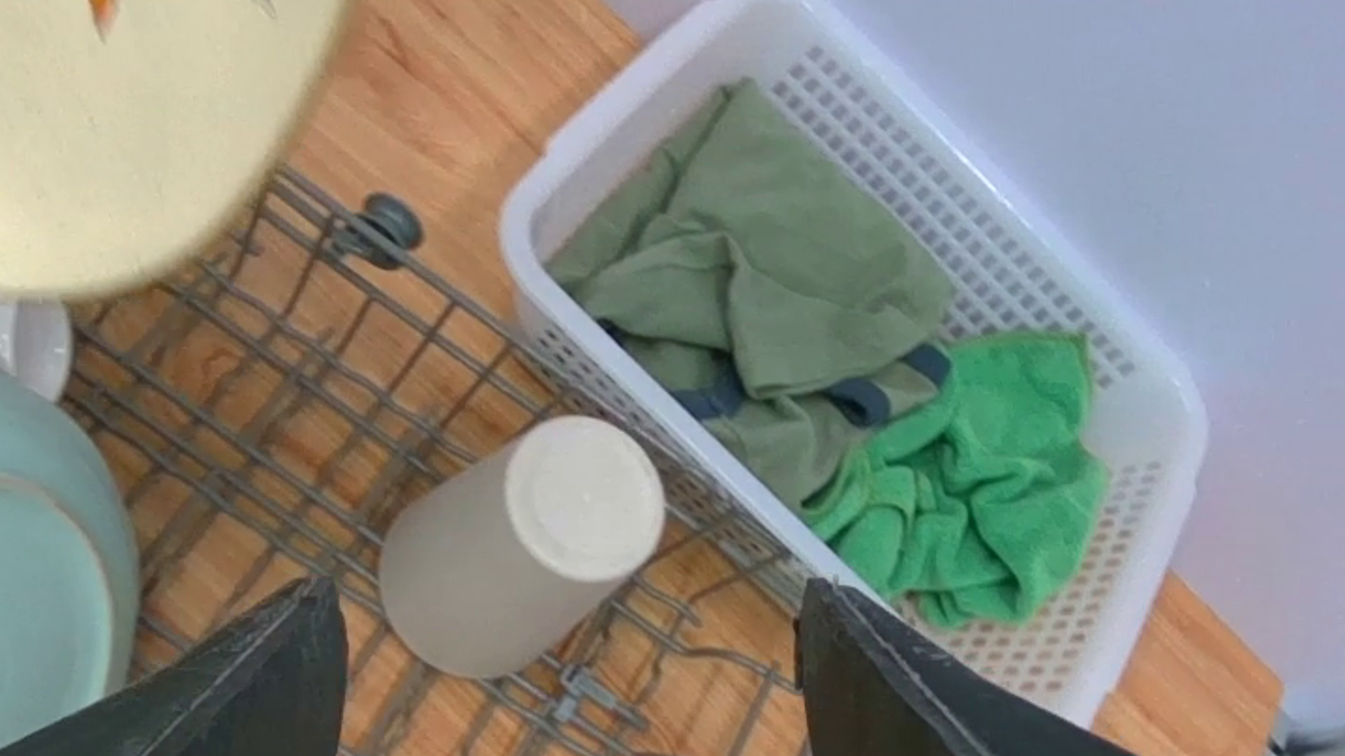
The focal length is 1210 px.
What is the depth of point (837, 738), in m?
0.13
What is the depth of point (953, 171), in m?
0.64
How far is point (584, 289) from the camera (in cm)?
56.8
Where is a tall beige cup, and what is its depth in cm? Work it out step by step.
Pixel: (507, 539)
Edges: (470, 467), (575, 625)
Size in the image = √((575 − 470)² + (625 − 467)²) = 190 px
Actual size ≈ 7.1 cm
Distance from the camera = focal length × actual size / size in the image = 1210 × 7.1 / 190 = 45.2 cm
